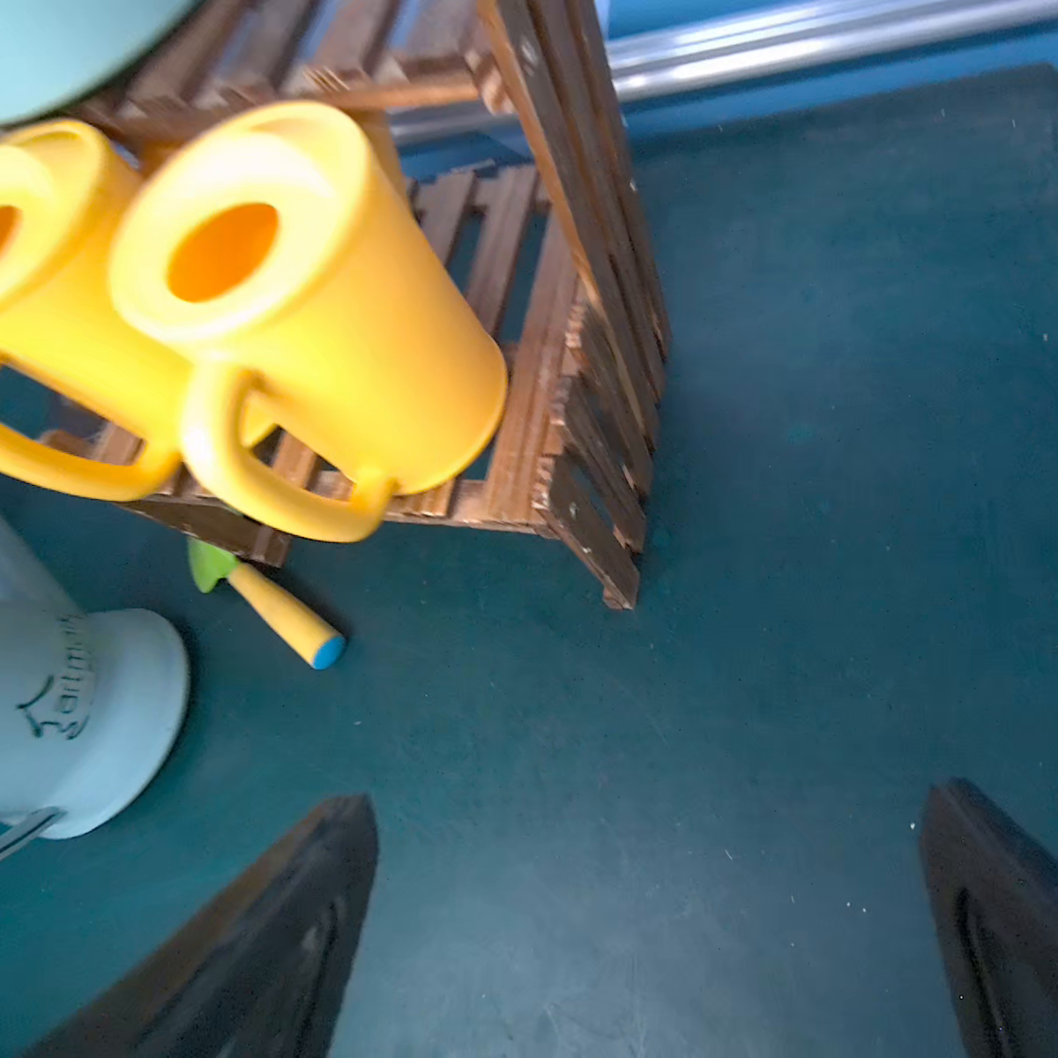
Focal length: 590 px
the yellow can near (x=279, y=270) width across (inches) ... 3.6
